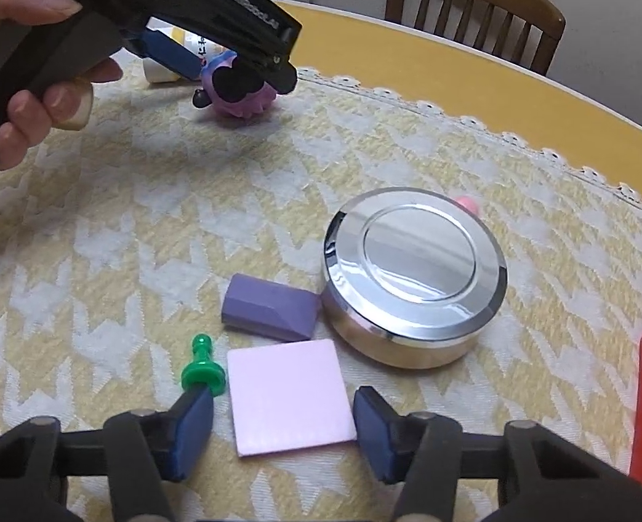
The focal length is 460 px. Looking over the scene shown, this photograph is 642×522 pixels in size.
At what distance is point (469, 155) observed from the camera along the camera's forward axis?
11.81 inches

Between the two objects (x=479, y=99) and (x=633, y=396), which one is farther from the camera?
(x=479, y=99)

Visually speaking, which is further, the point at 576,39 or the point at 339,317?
the point at 576,39

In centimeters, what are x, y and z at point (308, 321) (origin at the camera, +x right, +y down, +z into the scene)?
(-0.5, 2.4, 18.1)

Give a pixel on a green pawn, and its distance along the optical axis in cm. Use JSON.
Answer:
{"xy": [203, 369], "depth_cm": 15.7}

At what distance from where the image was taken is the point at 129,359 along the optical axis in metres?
0.170

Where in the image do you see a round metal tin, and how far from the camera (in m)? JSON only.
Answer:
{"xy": [415, 275], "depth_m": 0.172}

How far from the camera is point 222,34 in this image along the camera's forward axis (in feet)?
0.638

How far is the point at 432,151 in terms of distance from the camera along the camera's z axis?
0.974ft

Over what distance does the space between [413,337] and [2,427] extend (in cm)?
16.3

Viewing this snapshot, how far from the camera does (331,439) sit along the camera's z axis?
15.1 cm

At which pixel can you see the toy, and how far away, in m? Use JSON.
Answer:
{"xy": [240, 96], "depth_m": 0.270}

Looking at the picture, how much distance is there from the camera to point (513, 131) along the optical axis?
33.6 cm

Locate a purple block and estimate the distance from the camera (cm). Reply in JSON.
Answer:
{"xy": [272, 307], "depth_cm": 18.0}

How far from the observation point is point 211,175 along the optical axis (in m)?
0.255

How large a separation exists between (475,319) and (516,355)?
0.049 m

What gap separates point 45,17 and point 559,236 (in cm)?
28.9

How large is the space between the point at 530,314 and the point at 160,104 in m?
0.278

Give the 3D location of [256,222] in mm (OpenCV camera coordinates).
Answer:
(-33, -20, 232)

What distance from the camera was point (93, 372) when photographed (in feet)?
0.536

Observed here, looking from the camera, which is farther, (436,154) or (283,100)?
(283,100)
